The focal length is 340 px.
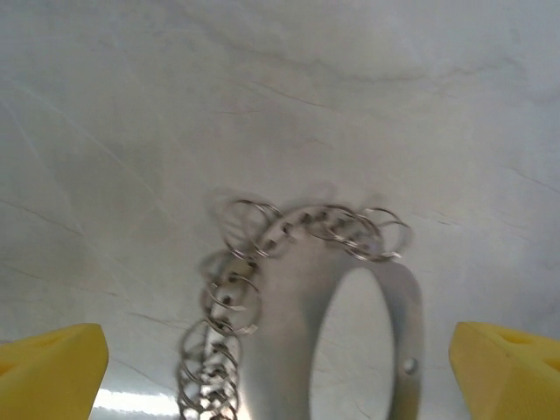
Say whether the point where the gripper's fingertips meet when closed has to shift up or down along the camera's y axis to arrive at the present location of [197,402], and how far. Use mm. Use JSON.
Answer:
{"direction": "down", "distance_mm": 40}

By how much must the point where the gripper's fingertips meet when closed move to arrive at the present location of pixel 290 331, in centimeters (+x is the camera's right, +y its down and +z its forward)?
(0.6, 1.7, 5.7)

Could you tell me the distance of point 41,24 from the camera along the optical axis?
10.3cm

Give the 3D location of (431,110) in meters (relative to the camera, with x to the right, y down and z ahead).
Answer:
(0.079, -0.051, 0.172)

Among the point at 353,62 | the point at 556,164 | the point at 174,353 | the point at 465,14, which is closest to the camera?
the point at 174,353

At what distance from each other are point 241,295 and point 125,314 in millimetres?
43

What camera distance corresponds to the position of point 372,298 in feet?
0.549

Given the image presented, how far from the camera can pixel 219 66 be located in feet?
0.414

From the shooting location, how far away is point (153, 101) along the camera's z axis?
118mm

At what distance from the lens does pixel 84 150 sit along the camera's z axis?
0.111 m

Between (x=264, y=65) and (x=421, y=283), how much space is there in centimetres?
13.4

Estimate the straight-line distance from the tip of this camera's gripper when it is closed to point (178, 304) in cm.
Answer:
5.1

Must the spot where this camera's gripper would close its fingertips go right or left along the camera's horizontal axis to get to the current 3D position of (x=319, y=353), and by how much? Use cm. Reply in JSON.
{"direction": "right", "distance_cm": 2.0}

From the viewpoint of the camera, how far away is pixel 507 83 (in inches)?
7.67

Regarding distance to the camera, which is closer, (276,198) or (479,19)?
(276,198)

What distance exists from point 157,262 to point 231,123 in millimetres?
58

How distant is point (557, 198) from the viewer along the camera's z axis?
0.227 meters

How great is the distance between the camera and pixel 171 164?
0.402 ft

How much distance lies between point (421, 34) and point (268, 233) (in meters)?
0.122

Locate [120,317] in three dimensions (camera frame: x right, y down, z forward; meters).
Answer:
(-0.054, 0.037, 0.120)

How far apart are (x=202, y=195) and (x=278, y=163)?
3.4 cm

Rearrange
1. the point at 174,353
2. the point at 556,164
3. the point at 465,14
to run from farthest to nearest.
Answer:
1. the point at 556,164
2. the point at 465,14
3. the point at 174,353

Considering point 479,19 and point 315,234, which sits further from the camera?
point 479,19

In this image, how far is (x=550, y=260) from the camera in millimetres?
230

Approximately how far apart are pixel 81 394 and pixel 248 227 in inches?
2.98

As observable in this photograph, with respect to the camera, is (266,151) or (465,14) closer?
(266,151)

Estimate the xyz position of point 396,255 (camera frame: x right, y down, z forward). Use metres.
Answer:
(0.061, 0.022, 0.171)
